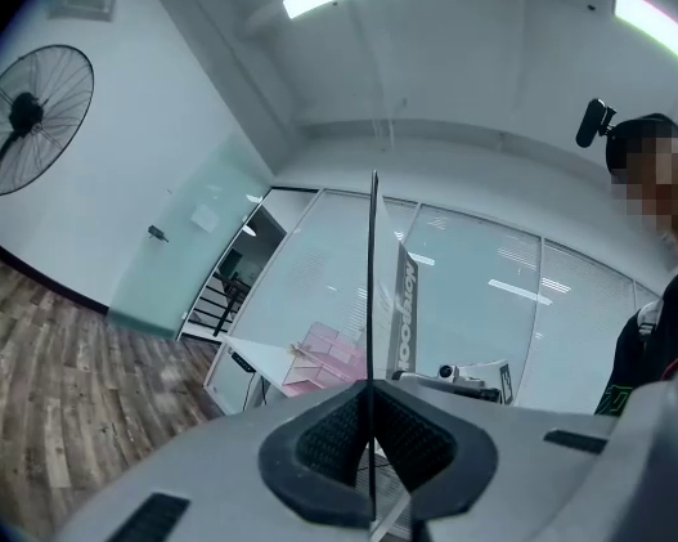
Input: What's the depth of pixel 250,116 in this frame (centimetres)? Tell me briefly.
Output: Pixel 250,116 is at a depth of 205.3 centimetres.
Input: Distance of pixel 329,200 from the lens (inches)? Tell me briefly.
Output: Pixel 329,200 appears at a camera distance of 78.8 inches.
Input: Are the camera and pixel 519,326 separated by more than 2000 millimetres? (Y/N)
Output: N
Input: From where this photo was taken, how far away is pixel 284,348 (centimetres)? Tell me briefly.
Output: Along the camera's viewing axis, pixel 284,348 is 139.2 centimetres out.
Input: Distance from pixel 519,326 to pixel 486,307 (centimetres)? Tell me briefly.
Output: Pixel 486,307 and pixel 519,326 sit about 25.0 centimetres from each other.
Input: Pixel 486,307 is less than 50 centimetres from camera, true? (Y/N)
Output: N
